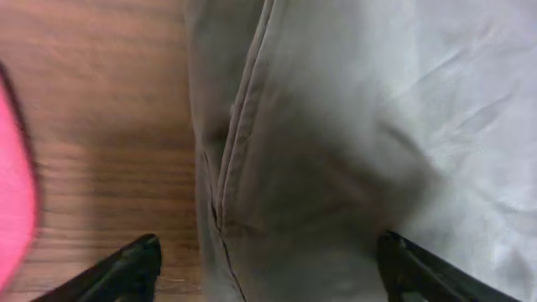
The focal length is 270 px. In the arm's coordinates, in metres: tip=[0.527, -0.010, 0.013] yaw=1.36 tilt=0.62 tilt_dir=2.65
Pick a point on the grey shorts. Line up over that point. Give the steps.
Grey shorts: pixel (352, 126)
Spot straight below the gripper: (261, 240)
Gap right in the image ≈ 0.038 m
Gap up in the image ≈ 0.047 m
Image right, in the arm's axes = (cos(yaw), sin(yaw)) = (cos(1.36), sin(1.36)) = (0.209, 0.978)
Image up, in the arm's axes = (-sin(yaw), cos(yaw)) = (-0.978, 0.209)
Move = gap right · image right + gap up · image up = 0.038 · (0.209, 0.978) + 0.047 · (-0.978, 0.209) = (-0.038, 0.047) m
Goal = tip + move = (0.527, -0.010) + (-0.038, 0.047) = (0.489, 0.037) m
Length of the move = √((-0.038)² + 0.047²) = 0.060 m
Lined up already (within 0.02 m)? 0.060 ≥ 0.02, so no
